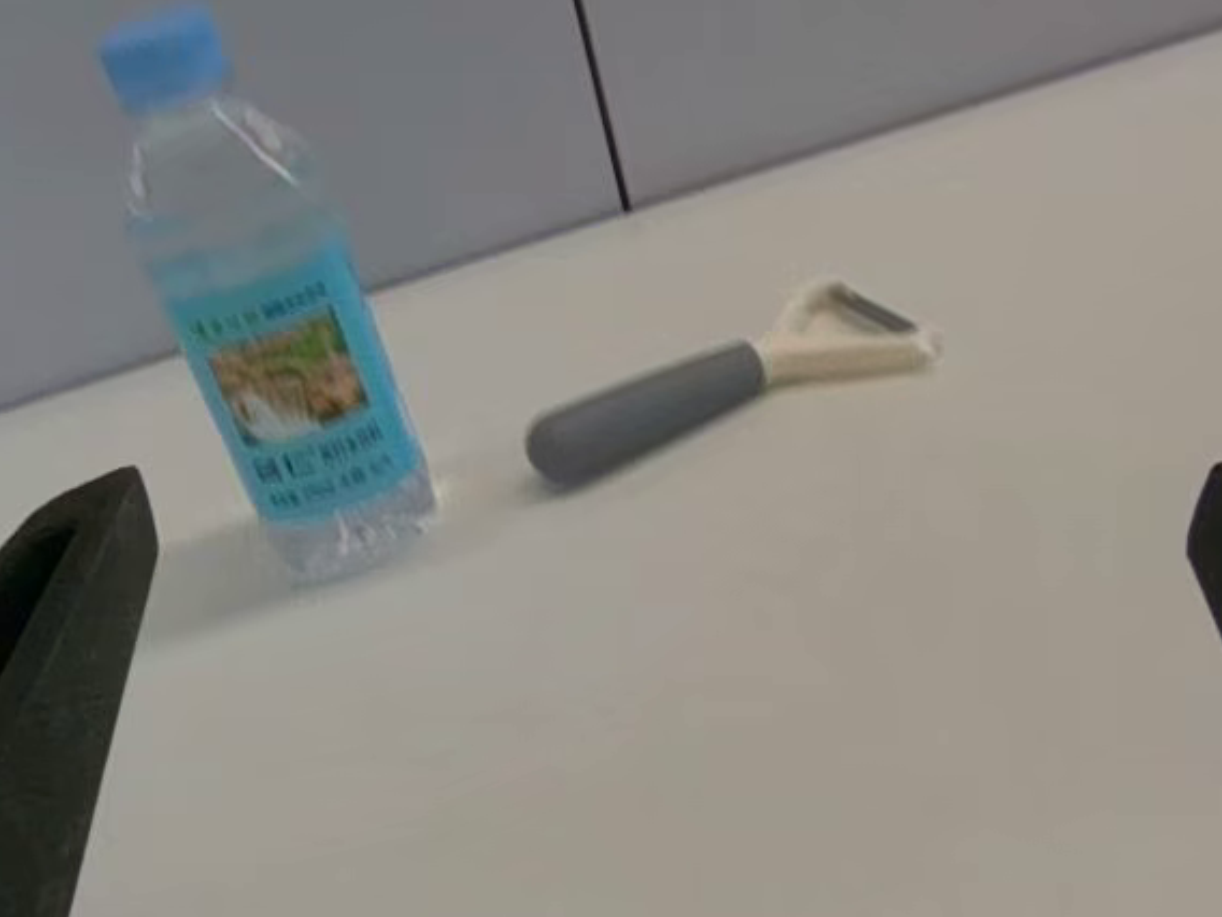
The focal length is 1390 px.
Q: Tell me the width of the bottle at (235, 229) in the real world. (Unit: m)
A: About 0.055 m, judging by the image.
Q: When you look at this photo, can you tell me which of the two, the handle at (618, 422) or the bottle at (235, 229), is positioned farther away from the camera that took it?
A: The farther one is the handle.
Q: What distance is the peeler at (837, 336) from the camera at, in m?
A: Somewhere near 0.496 m.
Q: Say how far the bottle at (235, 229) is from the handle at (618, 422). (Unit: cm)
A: Somewhere around 13.9 cm.
